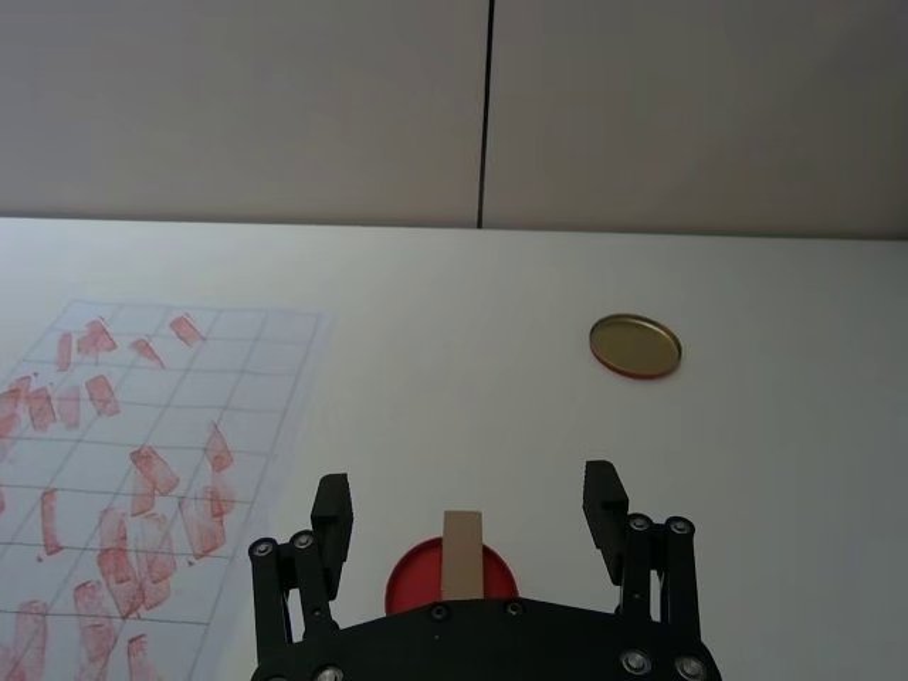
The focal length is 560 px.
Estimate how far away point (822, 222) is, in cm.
51.2
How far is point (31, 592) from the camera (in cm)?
27.1
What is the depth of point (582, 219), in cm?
51.3
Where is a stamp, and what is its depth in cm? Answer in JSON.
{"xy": [461, 545], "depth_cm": 25.1}
